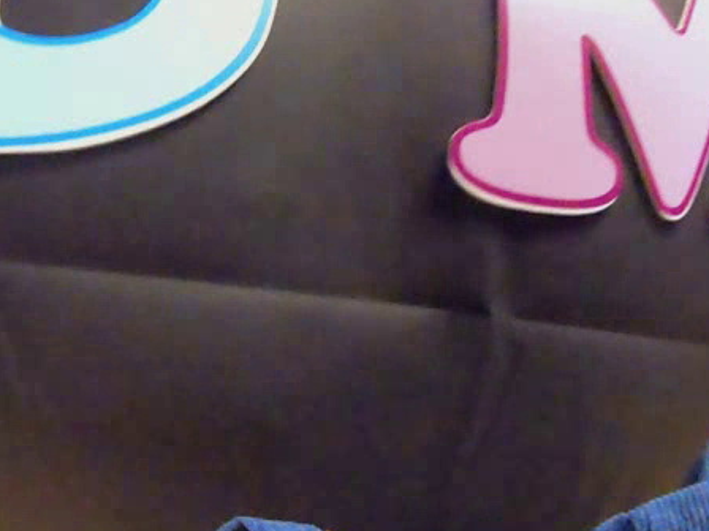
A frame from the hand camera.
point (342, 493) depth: 25.6 centimetres
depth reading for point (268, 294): 24.6 centimetres
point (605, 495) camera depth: 30.2 centimetres
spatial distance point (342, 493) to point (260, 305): 13.0 centimetres
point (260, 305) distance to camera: 24.5 centimetres
